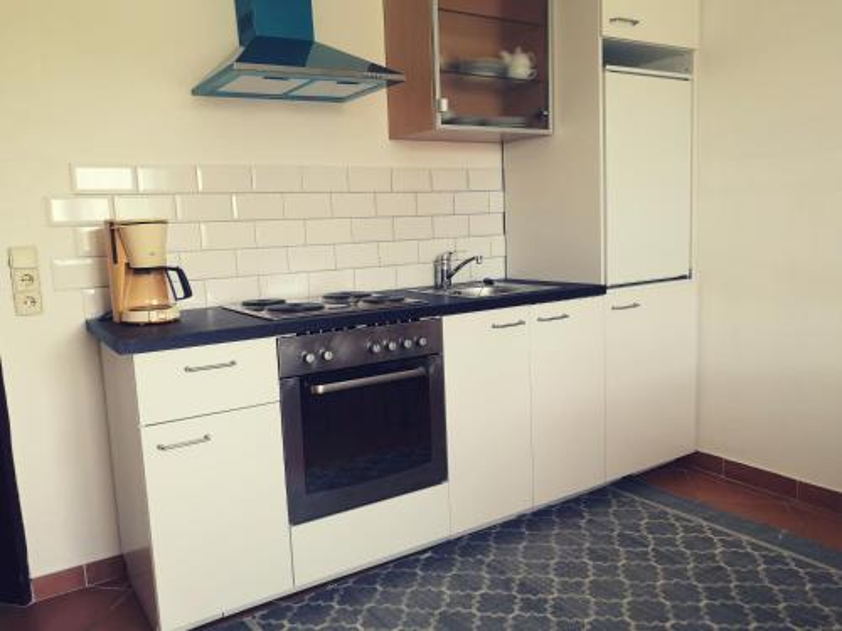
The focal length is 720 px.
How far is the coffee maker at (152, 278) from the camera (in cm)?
219.9
